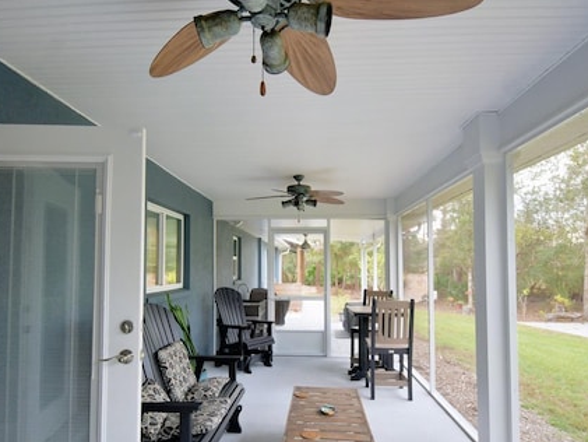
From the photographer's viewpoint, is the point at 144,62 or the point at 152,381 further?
the point at 152,381

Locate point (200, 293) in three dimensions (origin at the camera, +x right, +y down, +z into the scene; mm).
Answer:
(-1311, 1018, 5372)

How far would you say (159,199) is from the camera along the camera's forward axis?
4.10 metres

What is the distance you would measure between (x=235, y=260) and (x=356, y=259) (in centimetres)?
262

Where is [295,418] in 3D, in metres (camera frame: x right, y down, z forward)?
(0.01, 1.37, 2.58)

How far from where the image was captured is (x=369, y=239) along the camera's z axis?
27.9ft

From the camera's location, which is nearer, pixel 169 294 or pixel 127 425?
pixel 127 425

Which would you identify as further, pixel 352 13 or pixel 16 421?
pixel 16 421

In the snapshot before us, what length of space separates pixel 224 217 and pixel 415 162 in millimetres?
3169

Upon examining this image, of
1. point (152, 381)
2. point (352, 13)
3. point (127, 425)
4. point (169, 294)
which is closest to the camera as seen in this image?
point (352, 13)

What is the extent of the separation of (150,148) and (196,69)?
63.7 inches

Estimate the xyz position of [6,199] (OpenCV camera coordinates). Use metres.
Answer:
(-1.44, -0.10, 1.95)

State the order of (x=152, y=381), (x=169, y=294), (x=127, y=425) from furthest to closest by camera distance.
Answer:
(x=169, y=294), (x=152, y=381), (x=127, y=425)

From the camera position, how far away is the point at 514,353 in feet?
8.05

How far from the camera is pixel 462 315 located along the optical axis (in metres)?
3.50

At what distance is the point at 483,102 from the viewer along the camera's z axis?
2.52 metres

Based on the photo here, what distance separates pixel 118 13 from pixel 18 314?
4.86 ft

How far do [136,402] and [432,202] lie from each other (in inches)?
141

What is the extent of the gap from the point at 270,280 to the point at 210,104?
386cm

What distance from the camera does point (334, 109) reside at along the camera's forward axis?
263cm

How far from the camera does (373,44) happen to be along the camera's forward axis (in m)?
1.87

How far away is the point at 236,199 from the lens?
6002 millimetres

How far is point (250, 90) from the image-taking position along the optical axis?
2.33m
